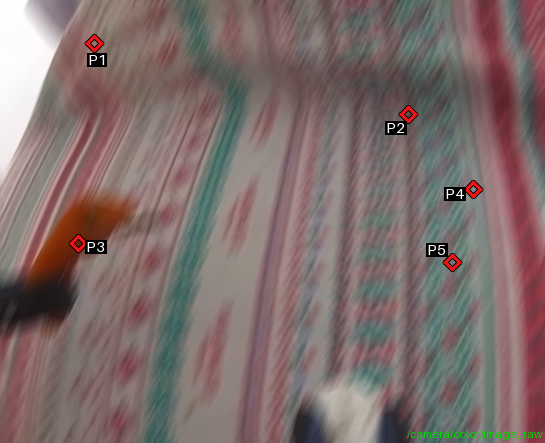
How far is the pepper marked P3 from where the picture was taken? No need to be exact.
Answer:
It's about 16cm away.
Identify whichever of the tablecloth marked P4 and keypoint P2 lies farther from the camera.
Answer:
Looks like keypoint P2.
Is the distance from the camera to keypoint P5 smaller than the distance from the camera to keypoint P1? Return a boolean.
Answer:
true
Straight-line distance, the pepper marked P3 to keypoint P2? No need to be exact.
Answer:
It's about 18cm.
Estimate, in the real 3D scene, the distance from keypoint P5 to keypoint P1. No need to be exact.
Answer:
They're about 28cm apart.
